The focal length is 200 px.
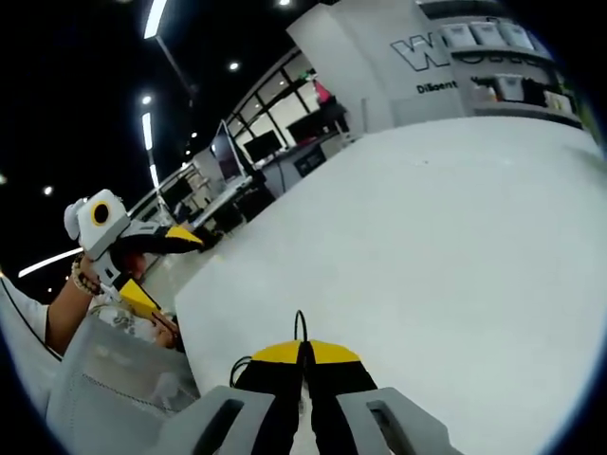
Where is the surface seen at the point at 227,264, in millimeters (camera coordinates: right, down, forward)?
(-186, 57, 446)

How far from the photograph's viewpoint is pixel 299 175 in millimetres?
2145

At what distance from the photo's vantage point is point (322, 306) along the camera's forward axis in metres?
0.218

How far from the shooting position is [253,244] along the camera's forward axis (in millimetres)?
464

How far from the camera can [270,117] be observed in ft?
11.777

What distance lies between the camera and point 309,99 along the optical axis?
9.303 ft

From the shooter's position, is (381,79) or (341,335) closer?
(341,335)

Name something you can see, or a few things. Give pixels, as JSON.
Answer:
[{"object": "thin black ring", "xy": [303, 325]}]

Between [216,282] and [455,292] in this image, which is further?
[216,282]

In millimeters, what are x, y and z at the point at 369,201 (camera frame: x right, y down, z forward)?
(119, -74, 361)

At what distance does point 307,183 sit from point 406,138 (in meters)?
0.411

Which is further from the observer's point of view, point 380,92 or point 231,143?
point 380,92

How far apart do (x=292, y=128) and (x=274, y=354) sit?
3.648 meters

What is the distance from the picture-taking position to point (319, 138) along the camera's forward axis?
2141 millimetres

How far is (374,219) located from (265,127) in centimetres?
444.7

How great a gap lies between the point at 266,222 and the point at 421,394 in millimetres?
512

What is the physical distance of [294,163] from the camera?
2079 millimetres

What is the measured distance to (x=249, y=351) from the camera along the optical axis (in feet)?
0.685
